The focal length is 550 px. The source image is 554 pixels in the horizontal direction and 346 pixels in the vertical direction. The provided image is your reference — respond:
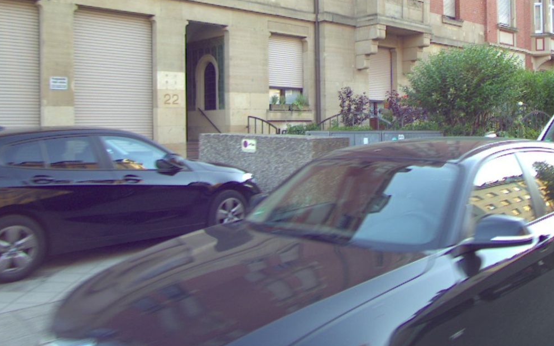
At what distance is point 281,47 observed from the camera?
15.0 m

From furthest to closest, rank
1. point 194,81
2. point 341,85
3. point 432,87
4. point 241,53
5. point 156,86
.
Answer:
point 341,85 → point 194,81 → point 241,53 → point 156,86 → point 432,87

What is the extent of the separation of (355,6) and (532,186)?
1309 centimetres

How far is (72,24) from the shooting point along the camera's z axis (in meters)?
11.1

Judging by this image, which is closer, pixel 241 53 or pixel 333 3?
pixel 241 53

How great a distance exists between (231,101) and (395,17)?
6.00 metres

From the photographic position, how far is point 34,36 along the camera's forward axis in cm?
1060

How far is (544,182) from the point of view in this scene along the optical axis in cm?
403

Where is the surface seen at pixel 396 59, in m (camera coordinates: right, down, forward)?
(3.92, -3.58, 17.90)

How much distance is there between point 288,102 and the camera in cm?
1492

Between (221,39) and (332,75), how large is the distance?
356 centimetres

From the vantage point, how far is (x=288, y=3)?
14790 millimetres

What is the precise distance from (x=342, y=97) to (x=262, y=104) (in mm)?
2814

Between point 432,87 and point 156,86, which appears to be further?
point 156,86

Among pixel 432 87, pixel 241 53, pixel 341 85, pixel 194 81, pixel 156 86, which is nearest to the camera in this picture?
pixel 432 87

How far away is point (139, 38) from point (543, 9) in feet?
68.8

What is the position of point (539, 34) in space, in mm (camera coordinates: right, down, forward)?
(12201, -6205, 25391)

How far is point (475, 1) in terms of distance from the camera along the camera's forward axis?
2170cm

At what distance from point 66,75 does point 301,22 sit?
688cm

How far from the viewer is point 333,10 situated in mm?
15601

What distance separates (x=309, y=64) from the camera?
15.5 metres

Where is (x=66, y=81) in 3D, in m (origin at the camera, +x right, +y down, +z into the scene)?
(-4.18, -1.75, 10.85)
